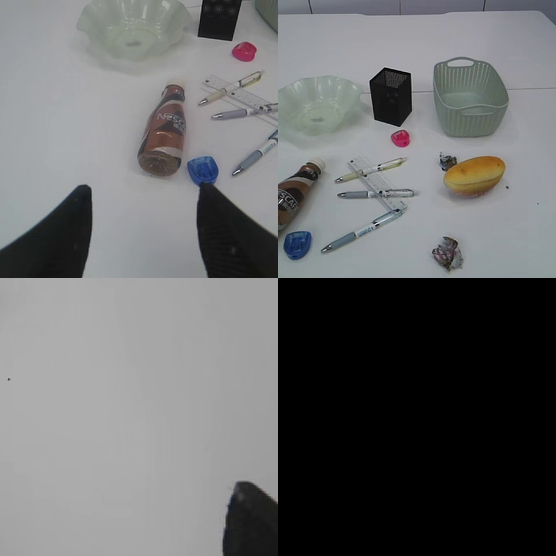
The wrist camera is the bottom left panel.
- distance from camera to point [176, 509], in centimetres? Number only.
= 36.2
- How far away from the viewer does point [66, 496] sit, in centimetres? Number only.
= 35.7
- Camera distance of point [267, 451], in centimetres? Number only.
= 40.0
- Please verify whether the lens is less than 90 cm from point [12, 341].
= Yes.
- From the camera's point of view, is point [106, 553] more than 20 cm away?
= Yes.
